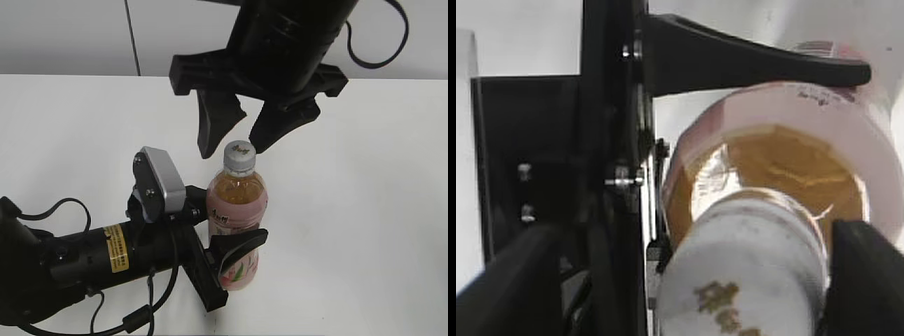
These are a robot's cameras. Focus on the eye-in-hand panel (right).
How would you describe where the cap at column 742, row 311 is, relative to the fingers, on all three gripper axes? A rough figure will do. Reply in plain English. Looks like 1 cm to the right, 0 cm down and 1 cm back.
